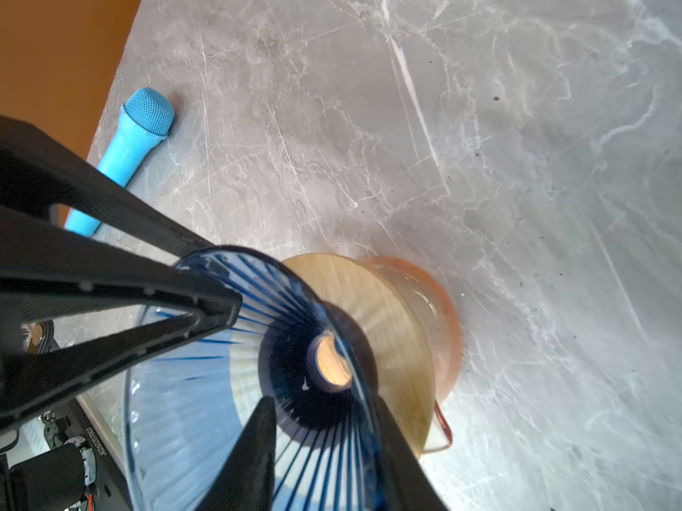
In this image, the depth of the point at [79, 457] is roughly 32 cm.
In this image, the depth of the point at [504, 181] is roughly 19 cm.
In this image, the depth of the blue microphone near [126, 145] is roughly 31 cm.
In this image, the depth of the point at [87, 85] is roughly 40 cm.
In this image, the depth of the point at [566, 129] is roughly 18 cm.
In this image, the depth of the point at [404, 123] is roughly 22 cm.
